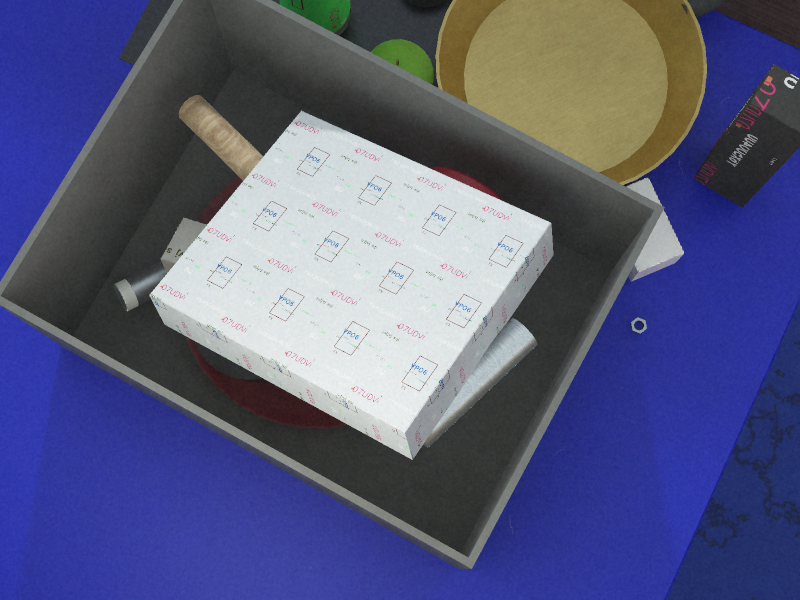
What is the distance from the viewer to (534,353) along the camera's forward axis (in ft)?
4.088

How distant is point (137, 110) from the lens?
3.635 ft

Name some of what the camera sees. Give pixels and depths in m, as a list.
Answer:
- box (356, 280): 1.023 m
- pan (582, 74): 1.293 m

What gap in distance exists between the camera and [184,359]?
1.245 meters

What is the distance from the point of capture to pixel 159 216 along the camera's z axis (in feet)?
4.164

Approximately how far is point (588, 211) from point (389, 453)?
0.907 ft

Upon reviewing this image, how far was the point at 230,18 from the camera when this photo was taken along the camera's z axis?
1.154m

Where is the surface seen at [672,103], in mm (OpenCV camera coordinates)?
(246, -177, 1278)

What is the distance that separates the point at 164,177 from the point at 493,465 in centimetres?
38.7

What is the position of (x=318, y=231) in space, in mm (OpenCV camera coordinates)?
(-60, -51, 1051)

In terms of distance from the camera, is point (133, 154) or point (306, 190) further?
point (133, 154)

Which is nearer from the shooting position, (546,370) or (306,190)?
(306,190)

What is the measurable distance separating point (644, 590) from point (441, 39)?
0.511 m

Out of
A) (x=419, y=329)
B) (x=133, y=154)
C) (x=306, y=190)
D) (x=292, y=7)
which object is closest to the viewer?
(x=419, y=329)

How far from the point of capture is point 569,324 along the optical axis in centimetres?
125.1

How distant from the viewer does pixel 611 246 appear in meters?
1.190

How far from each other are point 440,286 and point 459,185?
3.51 inches

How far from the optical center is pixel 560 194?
3.708 feet
